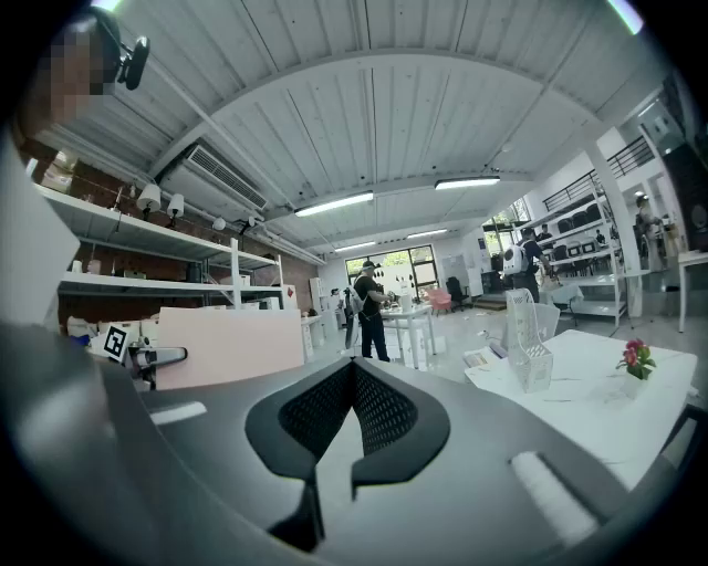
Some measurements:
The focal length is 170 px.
Of the surface at (482, 148) and the surface at (404, 234), is the latter farther from the camera?
[A] Yes
[B] No
A
Determine whether the surface at (446, 226) is positioned at a distance of less than 9 m from the camera.
[A] Yes
[B] No
A
The surface at (465, 274) — depth?
[A] 2.32 m
[B] 7.47 m
[C] 5.06 m
[D] 3.42 m
C
What's the camera depth reading for the surface at (247, 200)?
[A] 2.02 m
[B] 0.26 m
[C] 1.02 m
[D] 0.52 m
A
Judging by depth only, is the surface at (382, 274) nearer to the viewer than the surface at (260, 190)?
[A] No
[B] Yes
A
How far off is the surface at (465, 274) from the surface at (482, 148)?
[A] 19.88 m
[B] 9.12 m
[C] 4.18 m
C
